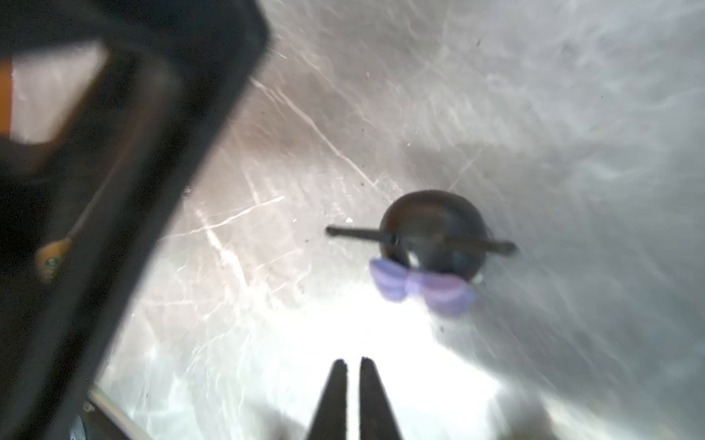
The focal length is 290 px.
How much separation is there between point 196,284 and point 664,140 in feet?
0.846

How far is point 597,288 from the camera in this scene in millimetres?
107

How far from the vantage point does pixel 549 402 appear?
0.115 metres

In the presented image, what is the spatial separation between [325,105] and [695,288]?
0.163 metres

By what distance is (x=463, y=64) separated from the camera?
4.91 inches

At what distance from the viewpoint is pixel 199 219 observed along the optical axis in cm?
21.0

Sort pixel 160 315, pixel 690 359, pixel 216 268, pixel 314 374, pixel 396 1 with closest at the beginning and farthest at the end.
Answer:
pixel 690 359 → pixel 396 1 → pixel 314 374 → pixel 216 268 → pixel 160 315

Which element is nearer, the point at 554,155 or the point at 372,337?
the point at 554,155

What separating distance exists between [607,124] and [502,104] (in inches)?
1.41

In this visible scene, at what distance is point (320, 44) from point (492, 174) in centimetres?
11.2

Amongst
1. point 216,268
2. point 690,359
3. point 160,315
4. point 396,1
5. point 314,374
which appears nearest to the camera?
point 690,359

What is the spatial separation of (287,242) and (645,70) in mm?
169

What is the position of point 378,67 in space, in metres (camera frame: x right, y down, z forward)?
(0.013, -0.071, 0.143)

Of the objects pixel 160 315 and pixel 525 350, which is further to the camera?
pixel 160 315

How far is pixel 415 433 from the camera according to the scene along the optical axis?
0.141m

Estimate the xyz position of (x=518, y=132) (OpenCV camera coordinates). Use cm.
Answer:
(6.7, -3.3, 11.6)

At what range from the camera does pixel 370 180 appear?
0.483 ft

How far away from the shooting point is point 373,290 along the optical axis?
5.85 inches

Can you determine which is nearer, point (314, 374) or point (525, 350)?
point (525, 350)

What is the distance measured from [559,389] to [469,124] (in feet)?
0.342

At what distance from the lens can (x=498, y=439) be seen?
12.4cm

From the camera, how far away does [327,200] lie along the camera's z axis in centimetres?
15.9

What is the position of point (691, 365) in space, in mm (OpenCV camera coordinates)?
(111, 44, 97)
